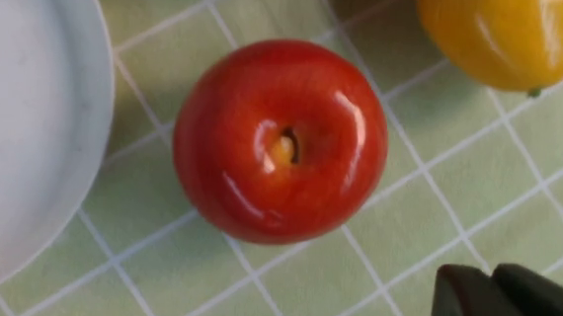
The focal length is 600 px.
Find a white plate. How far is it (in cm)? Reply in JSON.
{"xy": [29, 68], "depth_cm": 25.2}
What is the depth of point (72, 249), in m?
0.259
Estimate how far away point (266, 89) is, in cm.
20.3
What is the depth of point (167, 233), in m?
0.265
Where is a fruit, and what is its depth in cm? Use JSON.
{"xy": [281, 136], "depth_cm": 20.4}
